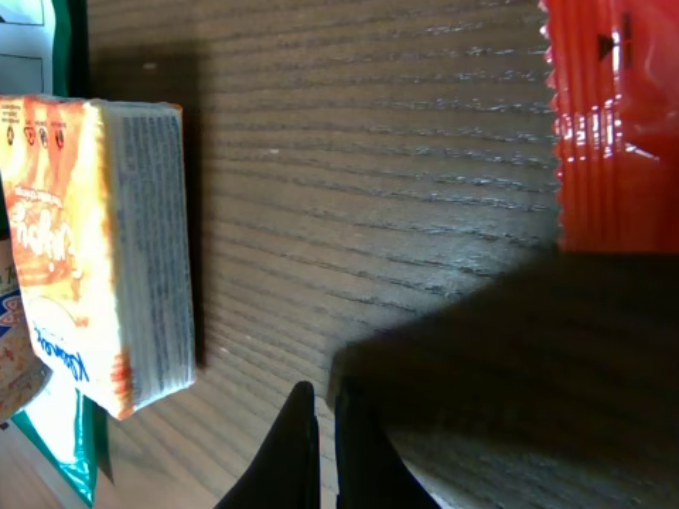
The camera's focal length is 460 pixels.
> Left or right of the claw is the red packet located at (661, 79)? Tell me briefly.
The lateral correction needed for the red packet located at (661, 79) is to the right.
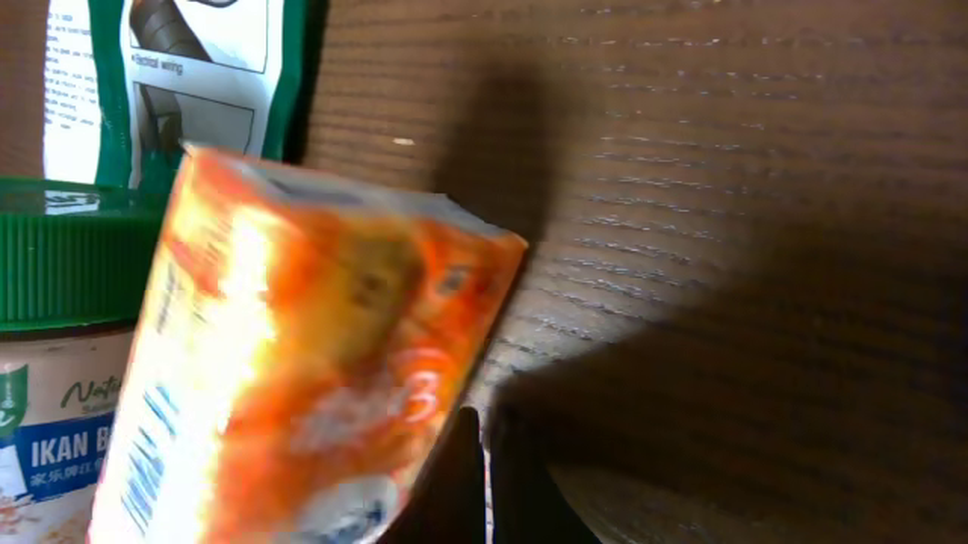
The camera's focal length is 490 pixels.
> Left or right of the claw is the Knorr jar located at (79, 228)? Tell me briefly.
The lateral correction needed for the Knorr jar located at (79, 228) is to the left.
